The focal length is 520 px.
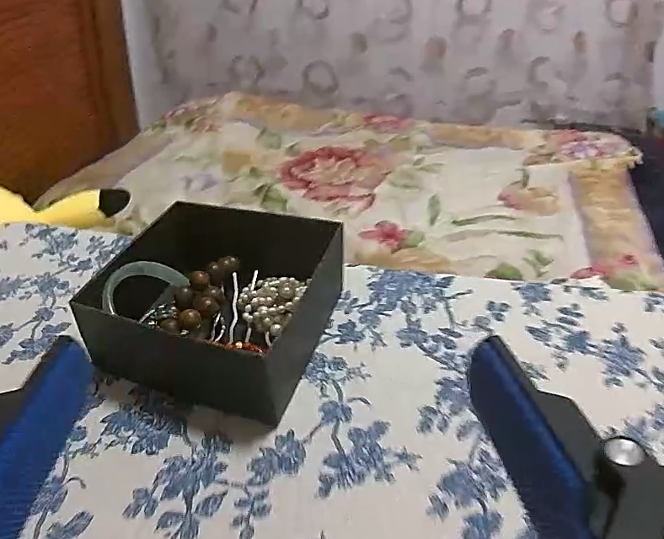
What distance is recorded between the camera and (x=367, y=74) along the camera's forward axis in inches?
80.09

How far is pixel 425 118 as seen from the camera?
82.46 inches

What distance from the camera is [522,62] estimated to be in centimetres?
186.5

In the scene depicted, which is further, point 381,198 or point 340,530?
point 381,198

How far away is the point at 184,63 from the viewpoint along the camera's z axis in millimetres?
2153

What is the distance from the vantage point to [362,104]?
2.113 metres

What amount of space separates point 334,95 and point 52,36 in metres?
1.291

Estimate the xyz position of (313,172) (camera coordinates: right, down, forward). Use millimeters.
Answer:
(-43, -224, 1183)

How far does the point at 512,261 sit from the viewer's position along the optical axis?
87.0cm

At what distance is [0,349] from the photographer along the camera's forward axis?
314 mm

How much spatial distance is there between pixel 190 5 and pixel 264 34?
14.33 inches

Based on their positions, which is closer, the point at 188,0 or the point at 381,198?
the point at 381,198

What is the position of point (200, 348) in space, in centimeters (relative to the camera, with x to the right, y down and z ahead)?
(-6.4, 4.0, 25.1)

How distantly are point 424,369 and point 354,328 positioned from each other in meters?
0.057

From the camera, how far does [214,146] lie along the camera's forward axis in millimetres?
1254

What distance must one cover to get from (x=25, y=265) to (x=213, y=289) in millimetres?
204

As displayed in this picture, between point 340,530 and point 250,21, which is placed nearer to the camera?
point 340,530

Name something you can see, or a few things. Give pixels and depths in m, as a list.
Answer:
- box (197, 369): 0.262 m
